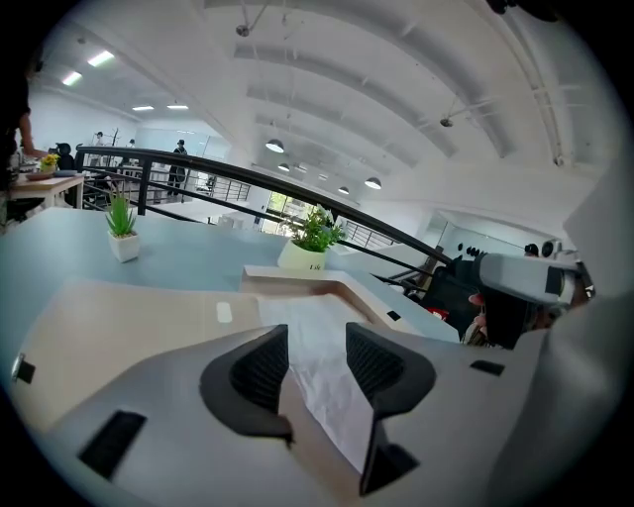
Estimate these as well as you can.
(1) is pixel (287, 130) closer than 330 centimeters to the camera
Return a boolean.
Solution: false
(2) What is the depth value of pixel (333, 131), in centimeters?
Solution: 416.5
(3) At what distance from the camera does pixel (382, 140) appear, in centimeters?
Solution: 381.0
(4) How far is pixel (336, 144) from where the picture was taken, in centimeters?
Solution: 485.9
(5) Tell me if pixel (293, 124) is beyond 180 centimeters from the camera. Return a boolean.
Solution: true
